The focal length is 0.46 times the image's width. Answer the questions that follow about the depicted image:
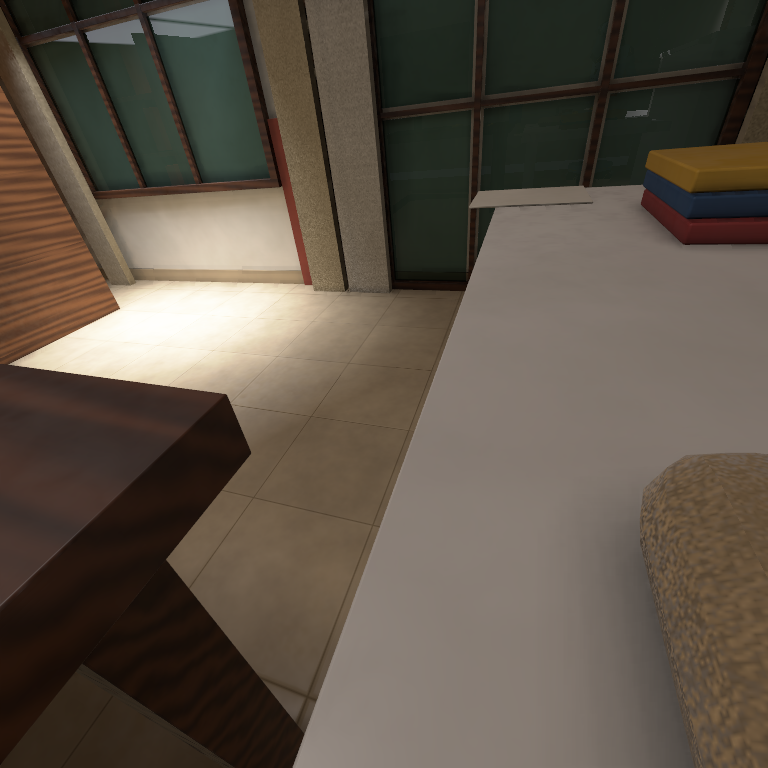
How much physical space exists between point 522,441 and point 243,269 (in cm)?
301.3

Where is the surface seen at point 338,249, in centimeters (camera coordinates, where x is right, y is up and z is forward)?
(-29.2, 86.2, 238.7)

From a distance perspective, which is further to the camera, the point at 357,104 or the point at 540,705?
the point at 357,104

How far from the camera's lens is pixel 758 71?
1.477m

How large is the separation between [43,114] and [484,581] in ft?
12.345

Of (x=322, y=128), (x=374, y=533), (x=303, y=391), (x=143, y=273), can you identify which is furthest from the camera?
(x=143, y=273)

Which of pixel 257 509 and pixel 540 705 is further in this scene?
pixel 257 509

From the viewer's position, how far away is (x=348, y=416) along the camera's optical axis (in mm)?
1455

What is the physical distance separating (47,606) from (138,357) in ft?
7.343

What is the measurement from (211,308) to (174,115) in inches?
46.07

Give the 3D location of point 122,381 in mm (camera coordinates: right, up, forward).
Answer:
(-203, 2, 289)

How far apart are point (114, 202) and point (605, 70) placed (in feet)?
10.810

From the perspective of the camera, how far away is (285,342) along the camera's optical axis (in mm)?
2020

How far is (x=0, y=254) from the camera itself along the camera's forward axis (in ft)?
6.709

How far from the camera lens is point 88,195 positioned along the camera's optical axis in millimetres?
2772

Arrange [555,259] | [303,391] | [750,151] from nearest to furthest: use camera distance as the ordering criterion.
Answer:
[555,259] < [750,151] < [303,391]

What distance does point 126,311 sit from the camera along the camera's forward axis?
2648mm

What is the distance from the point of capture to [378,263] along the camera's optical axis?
7.724ft

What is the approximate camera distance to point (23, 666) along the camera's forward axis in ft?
0.525

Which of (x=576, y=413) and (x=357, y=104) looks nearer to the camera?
(x=576, y=413)

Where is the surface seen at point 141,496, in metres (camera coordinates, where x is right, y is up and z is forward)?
(-0.134, -0.062, 0.206)

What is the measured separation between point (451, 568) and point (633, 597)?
81 mm

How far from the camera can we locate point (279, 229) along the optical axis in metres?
2.582
